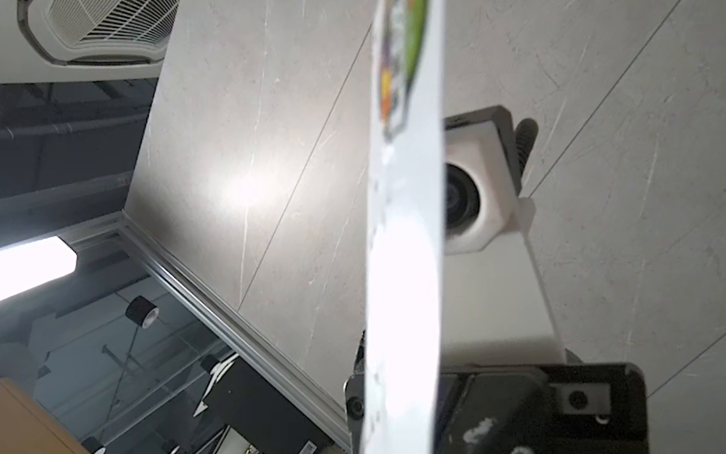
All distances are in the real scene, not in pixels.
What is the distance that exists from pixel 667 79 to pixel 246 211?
523mm

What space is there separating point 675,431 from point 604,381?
1.732 ft

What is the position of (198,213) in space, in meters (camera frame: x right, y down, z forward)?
(-0.237, -0.013, 0.790)

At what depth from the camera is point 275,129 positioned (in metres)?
0.701

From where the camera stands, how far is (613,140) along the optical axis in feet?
1.749

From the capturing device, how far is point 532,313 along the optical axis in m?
0.168

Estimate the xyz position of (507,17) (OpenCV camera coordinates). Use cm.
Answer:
(14.6, -19.0, 55.4)

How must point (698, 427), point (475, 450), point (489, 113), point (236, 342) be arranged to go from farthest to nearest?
point (236, 342)
point (698, 427)
point (489, 113)
point (475, 450)

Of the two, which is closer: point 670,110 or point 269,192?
point 670,110

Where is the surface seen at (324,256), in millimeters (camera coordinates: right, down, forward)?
(-51, 41, 712)

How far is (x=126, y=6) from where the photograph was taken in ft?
6.639

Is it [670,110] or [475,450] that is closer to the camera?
[475,450]

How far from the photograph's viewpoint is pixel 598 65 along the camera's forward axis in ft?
1.725

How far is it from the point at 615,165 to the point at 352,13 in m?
0.323

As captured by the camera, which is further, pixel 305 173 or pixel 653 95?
pixel 305 173

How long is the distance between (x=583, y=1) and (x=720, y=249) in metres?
0.263

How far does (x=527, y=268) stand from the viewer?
165 mm

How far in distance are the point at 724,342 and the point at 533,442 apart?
509mm

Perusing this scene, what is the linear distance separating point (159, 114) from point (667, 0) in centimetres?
62.3

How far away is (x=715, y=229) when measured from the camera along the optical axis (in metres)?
0.508

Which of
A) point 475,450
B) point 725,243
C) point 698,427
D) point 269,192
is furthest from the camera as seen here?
point 269,192

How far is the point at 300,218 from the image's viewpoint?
715 millimetres

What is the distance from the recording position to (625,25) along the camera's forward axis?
1.671ft
